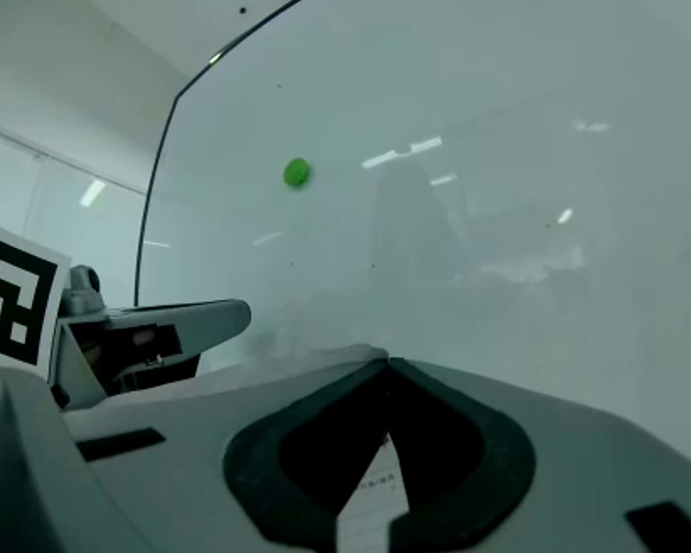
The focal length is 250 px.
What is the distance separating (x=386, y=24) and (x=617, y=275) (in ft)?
1.10

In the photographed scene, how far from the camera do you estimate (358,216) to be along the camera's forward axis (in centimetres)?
19.8

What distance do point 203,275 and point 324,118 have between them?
241 millimetres

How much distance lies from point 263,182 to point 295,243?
94 mm

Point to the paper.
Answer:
(368,513)

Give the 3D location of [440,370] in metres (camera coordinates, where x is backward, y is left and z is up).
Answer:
(-0.155, -0.059, -0.062)

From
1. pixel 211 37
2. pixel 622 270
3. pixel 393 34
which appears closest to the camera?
pixel 622 270

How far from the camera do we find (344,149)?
21.3cm

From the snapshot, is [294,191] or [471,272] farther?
[294,191]

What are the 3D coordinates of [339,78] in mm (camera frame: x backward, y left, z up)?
(-231, 14, 215)

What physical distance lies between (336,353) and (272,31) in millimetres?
532

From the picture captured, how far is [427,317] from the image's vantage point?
0.533 feet

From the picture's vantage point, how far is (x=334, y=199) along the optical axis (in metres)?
0.21

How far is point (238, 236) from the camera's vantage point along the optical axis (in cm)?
28.0

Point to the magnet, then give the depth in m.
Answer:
(295,172), 0.234 m

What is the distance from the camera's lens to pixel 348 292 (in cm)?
19.7

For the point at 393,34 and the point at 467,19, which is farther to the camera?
the point at 393,34

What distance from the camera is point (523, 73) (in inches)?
5.14

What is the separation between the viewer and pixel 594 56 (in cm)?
9.6
